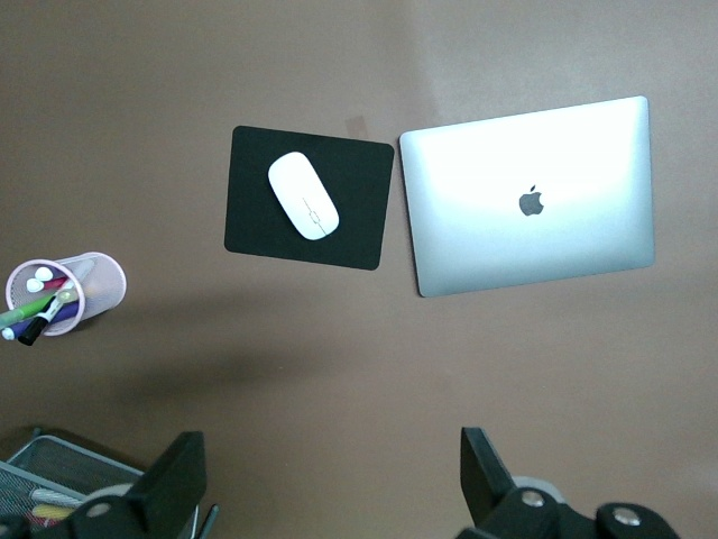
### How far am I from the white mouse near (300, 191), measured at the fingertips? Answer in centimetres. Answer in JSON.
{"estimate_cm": 41.3}

